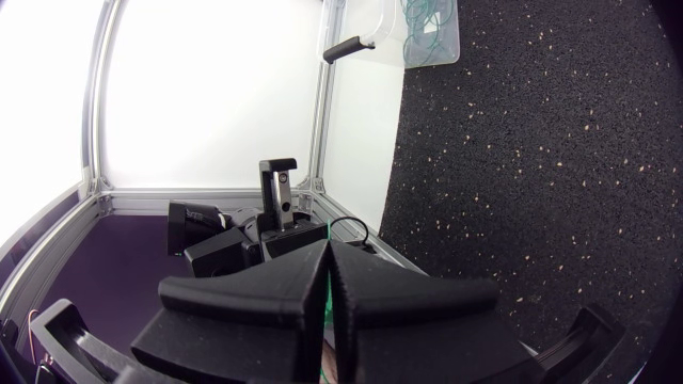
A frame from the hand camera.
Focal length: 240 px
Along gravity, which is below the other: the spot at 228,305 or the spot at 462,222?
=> The spot at 462,222.
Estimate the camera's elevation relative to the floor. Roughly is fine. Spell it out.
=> Three hundred seventeen millimetres.
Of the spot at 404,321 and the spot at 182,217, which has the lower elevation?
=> The spot at 404,321.
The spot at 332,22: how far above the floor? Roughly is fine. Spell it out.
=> One hundred sixty-five millimetres.
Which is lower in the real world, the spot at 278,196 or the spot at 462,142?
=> The spot at 462,142.
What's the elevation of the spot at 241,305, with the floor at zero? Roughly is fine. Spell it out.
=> Three hundred sixteen millimetres.
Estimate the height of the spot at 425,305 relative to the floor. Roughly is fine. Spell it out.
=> Two hundred eighty-six millimetres.
